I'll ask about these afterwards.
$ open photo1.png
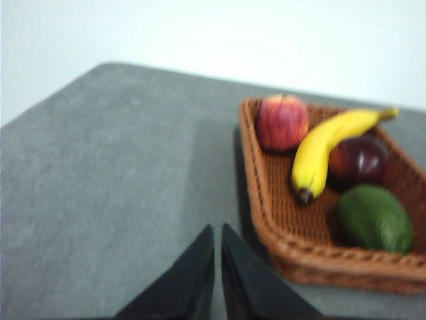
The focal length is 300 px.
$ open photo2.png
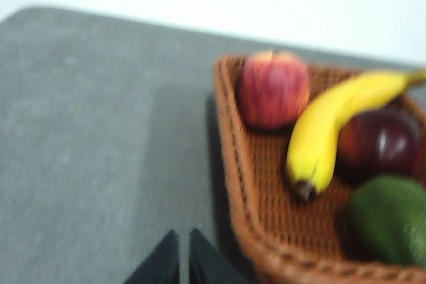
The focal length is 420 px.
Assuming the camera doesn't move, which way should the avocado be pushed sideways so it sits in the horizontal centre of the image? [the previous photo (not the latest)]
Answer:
left
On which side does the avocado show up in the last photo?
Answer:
right
